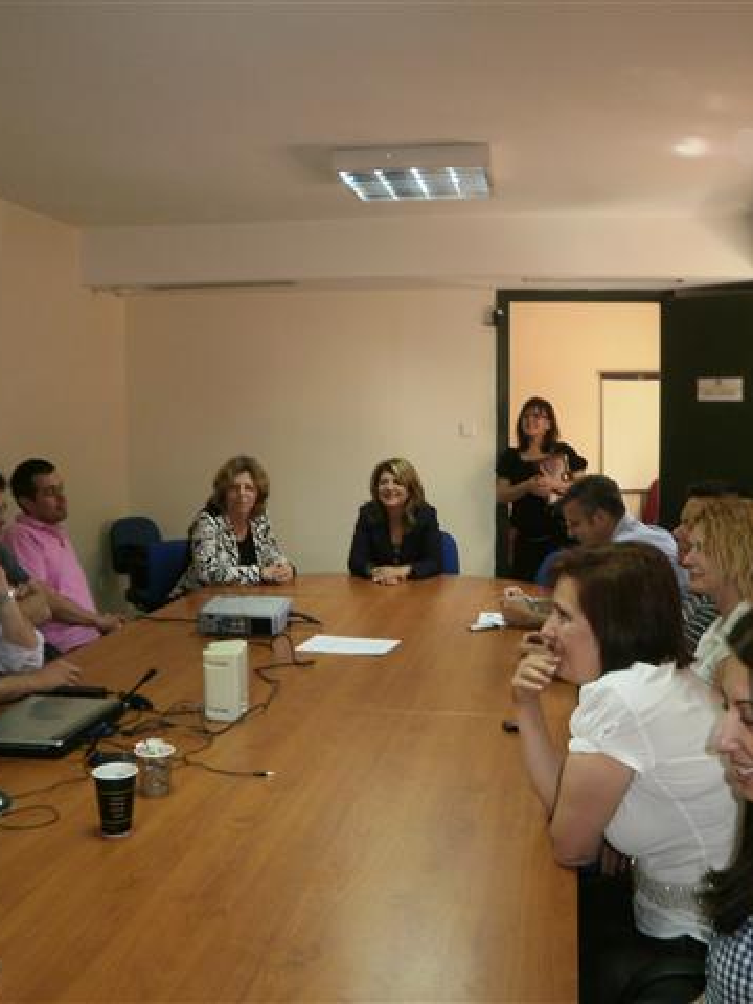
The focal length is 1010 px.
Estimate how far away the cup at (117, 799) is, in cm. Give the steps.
Opposite edges: (114, 760), (114, 837)
Physical size ≈ 14.5 cm
Size in pixels = 837 - 760 = 77 px
Distance = focal length · physical size / size in pixels = 1010 · 14.5 / 77 = 190.2 cm
